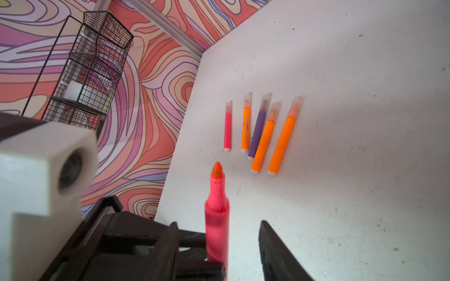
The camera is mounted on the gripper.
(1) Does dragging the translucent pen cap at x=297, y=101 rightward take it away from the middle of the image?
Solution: yes
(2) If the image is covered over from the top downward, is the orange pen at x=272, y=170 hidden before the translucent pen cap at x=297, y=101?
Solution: no
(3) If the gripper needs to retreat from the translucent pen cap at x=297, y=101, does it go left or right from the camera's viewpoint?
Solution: left
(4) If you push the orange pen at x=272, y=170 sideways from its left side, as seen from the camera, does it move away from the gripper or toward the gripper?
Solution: away from the gripper
